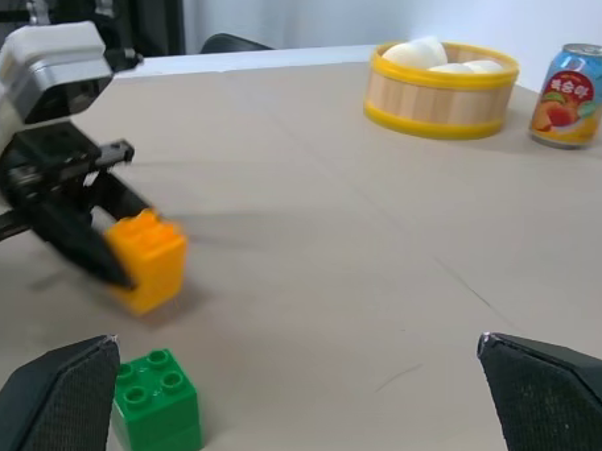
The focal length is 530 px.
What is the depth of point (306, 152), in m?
0.524
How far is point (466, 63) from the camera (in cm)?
58.2
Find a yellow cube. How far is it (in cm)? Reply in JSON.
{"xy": [149, 245], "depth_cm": 27.9}
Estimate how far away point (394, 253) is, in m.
0.375
